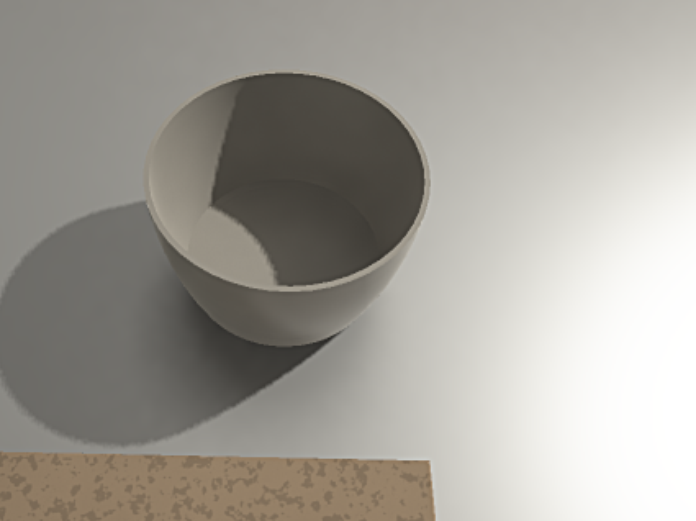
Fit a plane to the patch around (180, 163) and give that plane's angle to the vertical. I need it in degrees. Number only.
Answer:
10
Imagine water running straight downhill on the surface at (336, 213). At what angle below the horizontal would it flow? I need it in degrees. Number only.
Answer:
0
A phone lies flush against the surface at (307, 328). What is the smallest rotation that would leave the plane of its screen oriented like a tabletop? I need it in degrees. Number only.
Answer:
77
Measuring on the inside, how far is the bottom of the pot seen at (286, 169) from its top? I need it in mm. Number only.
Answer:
67
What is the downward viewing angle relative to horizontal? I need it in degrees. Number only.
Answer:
56
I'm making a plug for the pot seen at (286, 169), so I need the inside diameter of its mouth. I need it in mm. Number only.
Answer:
123
